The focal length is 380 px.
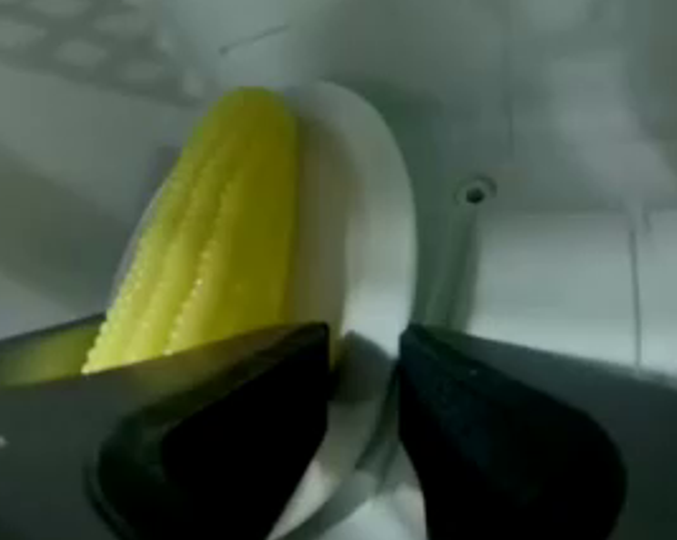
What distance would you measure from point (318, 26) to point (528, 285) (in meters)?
0.137

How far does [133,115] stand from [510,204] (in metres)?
0.205

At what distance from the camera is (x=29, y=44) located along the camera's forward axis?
0.140m

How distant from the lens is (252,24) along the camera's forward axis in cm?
15.8

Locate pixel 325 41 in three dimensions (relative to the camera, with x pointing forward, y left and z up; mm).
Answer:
(151, 7, 102)

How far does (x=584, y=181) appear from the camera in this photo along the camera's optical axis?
0.128m

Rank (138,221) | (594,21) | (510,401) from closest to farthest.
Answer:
(510,401), (594,21), (138,221)

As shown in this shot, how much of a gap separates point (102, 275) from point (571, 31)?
9.92 inches

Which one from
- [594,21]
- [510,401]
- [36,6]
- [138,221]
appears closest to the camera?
[510,401]

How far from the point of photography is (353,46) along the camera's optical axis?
0.148 metres

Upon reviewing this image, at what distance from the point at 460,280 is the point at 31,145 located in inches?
8.10

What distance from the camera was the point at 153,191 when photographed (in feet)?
0.708

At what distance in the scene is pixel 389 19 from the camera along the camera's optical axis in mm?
130

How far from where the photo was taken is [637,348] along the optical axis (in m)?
0.095

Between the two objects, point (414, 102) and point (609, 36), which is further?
point (414, 102)

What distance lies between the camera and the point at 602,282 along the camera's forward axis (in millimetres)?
109

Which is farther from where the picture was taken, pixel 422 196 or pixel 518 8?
pixel 422 196

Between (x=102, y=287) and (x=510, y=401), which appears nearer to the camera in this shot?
(x=510, y=401)

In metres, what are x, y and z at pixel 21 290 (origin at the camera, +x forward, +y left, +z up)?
(0.168, 0.157, -0.020)

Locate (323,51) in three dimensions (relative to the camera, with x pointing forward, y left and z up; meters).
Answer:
(0.157, 0.008, 0.100)

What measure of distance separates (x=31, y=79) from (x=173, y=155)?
0.304ft

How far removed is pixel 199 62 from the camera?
0.194 m
